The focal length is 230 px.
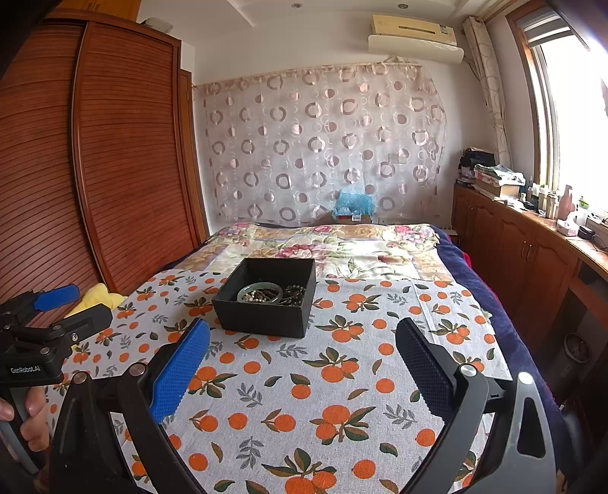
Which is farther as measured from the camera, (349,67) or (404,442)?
(349,67)

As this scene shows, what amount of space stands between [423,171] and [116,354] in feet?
7.44

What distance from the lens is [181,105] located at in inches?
42.61

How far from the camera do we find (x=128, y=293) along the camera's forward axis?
2.800ft

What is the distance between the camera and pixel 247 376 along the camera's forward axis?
251mm

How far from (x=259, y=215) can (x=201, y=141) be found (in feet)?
3.29

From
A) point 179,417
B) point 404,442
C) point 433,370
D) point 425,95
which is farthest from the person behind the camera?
point 425,95

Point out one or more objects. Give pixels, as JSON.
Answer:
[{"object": "bangle", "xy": [260, 293]}]

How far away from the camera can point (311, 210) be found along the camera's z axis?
7.182 ft

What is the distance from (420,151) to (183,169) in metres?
1.89

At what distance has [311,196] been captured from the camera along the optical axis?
213.2cm

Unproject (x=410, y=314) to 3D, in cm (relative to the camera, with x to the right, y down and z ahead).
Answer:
(16.3, 8.9, 32.1)

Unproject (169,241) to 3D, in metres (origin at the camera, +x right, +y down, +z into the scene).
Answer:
(-0.749, -0.082, 1.161)

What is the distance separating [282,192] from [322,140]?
61.7 centimetres

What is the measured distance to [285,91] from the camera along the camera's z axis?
1.73 meters

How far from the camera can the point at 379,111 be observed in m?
1.68

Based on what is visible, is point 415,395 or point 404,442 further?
point 415,395

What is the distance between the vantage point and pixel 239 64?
165.9 cm
